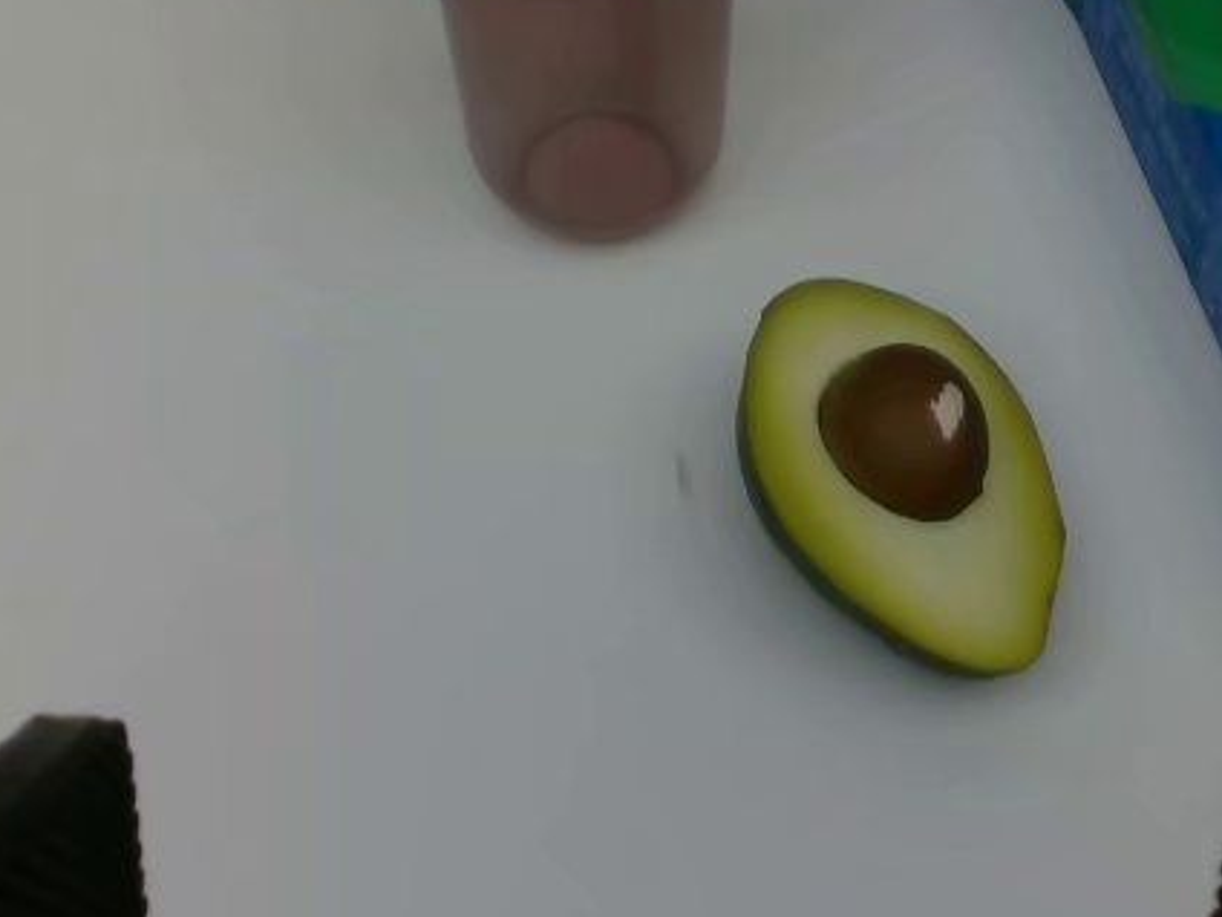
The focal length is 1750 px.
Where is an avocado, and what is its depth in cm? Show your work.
Location: (892, 448)
Edge pixels: (759, 327), (1047, 615)
Size in the image = √((1047 - 759)² + (615 - 327)²) = 407 px
True size ≈ 8.1 cm
Depth = focal length · true size / size in the image = 1750 · 8.1 / 407 = 34.8 cm
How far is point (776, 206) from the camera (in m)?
0.433
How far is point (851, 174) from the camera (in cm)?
44.0
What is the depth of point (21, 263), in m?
0.421
